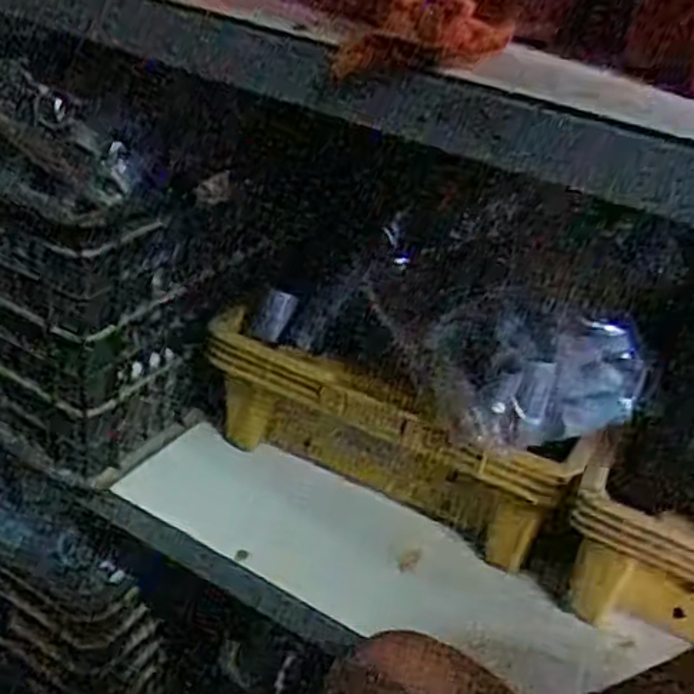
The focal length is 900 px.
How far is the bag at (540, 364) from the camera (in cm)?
72.0
